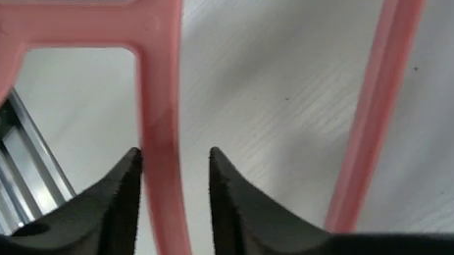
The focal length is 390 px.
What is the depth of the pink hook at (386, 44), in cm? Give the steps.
Real span ~ 1.9 cm
Edges: (374, 40), (408, 51)
Span in the image = sqrt((408 - 374)**2 + (51 - 40)**2) = 36 px
Depth = focal length * real span / span in the image = 390 * 1.9 / 36 = 20.6 cm
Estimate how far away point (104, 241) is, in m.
0.071
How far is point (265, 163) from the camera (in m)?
0.251
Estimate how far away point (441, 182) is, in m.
0.207
